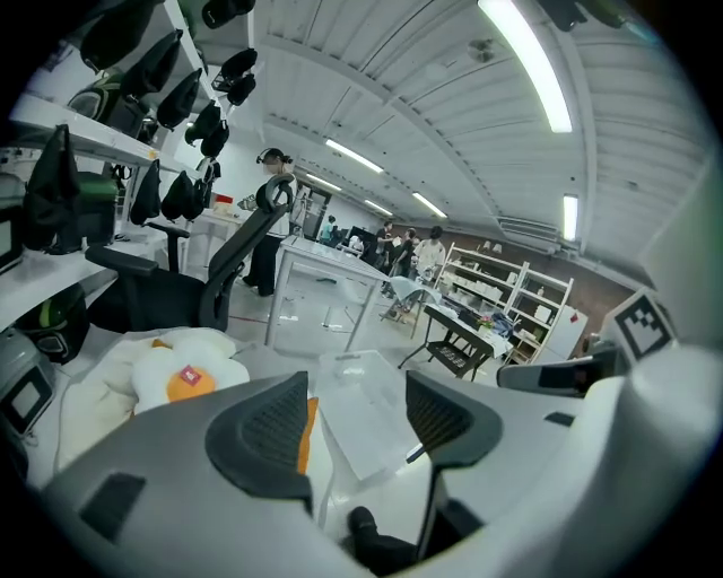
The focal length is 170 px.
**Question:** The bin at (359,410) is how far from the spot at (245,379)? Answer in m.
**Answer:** 0.77 meters

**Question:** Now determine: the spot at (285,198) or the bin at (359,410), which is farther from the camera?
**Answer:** the bin at (359,410)

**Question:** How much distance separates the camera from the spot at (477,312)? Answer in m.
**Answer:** 3.33 meters

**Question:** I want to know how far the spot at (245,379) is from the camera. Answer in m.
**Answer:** 0.42 meters

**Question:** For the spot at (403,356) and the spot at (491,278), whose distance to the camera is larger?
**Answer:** the spot at (491,278)

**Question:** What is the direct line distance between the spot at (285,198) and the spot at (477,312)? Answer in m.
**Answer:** 4.06 meters

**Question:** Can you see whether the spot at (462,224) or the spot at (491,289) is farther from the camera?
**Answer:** the spot at (462,224)

